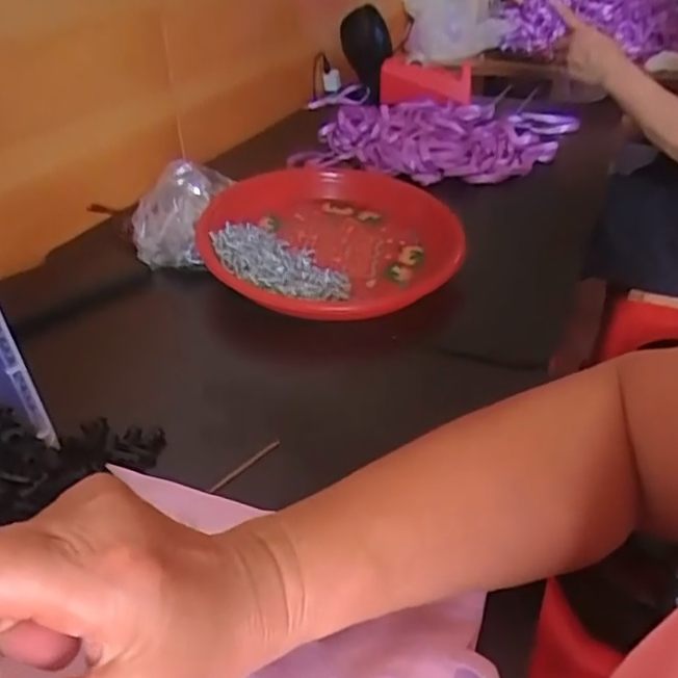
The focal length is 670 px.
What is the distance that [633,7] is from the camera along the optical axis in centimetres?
161.4

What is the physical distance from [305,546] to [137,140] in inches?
33.34

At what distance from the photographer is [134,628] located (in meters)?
0.21

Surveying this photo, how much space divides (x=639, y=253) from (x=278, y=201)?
2.848ft

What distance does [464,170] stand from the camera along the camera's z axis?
2.682 ft

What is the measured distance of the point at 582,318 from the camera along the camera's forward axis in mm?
1296

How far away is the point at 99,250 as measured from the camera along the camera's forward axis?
2.152ft

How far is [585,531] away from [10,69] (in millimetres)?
995

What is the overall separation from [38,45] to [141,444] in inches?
28.07

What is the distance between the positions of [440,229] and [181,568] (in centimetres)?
46.8

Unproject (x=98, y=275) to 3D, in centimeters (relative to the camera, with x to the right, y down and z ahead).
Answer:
(-23.9, -6.3, 66.9)

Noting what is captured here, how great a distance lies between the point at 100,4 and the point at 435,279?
0.54m

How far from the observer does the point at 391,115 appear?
36.98 inches

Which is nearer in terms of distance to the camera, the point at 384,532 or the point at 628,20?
the point at 384,532

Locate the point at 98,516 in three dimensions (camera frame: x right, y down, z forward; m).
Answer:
(-0.078, 0.057, 0.218)

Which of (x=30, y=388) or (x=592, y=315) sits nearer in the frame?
(x=30, y=388)

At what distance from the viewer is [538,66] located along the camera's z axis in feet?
4.67

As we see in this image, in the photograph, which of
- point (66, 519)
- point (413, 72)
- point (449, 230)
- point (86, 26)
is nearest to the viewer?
point (66, 519)

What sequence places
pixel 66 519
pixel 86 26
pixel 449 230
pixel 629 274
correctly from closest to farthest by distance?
pixel 66 519
pixel 449 230
pixel 86 26
pixel 629 274

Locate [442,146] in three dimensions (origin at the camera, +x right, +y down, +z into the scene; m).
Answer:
(0.129, -0.241, 0.844)

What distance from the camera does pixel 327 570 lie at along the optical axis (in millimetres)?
270

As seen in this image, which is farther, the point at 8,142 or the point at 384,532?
the point at 8,142

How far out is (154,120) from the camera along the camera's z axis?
926mm
